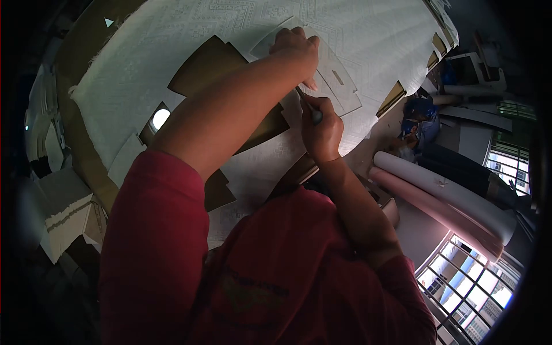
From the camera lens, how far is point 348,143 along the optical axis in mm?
401

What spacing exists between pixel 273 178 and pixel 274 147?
0.216 feet

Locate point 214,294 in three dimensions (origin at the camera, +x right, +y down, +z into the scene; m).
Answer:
(-0.057, 0.115, 0.128)

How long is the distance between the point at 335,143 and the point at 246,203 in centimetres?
22.1

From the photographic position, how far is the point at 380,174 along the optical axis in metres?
1.298

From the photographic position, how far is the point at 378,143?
1453mm

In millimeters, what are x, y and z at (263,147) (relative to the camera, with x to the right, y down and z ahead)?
(-26, -54, 374)

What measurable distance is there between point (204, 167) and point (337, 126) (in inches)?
9.38

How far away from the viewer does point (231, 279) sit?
0.503 feet

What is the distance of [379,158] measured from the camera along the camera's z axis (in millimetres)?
1393

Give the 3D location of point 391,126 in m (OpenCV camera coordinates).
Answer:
(1.167, -0.451, 1.464)

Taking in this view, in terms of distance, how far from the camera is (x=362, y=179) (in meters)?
1.353

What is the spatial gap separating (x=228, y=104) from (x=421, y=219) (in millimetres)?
1758

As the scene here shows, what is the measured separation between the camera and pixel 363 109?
383 millimetres

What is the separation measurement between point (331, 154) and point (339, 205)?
9.9 cm

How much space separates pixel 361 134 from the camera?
399 millimetres

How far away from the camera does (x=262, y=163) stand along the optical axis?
0.377 meters

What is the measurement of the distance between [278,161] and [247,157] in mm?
67
